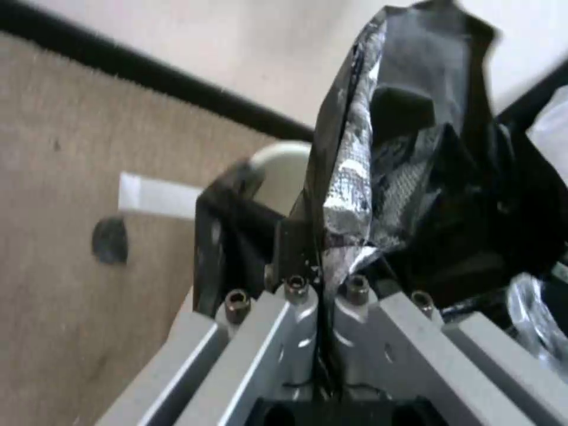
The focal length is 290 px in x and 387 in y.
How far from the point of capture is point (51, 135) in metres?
0.424

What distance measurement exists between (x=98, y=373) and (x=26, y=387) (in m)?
0.067

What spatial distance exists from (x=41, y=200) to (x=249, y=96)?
390 millimetres

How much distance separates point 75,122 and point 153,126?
12.1cm

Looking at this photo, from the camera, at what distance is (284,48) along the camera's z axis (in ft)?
1.813

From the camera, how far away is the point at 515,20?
0.577m

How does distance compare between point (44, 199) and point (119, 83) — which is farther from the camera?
point (119, 83)

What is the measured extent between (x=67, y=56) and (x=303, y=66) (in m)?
0.417

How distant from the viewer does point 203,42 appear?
1.693 ft

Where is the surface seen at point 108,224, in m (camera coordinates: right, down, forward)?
(-0.260, 0.012, 0.428)

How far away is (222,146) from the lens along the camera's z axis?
0.618 m

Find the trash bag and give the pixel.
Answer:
[414,178]

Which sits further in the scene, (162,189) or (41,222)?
(162,189)

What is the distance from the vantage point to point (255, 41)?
1.746ft

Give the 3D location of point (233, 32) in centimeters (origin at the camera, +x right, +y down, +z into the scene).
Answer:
(-8.8, -24.1, 51.3)

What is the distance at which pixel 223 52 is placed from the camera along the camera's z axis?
539mm

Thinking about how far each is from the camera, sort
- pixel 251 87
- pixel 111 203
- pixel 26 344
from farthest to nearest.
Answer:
1. pixel 251 87
2. pixel 111 203
3. pixel 26 344

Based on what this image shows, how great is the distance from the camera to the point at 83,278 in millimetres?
386
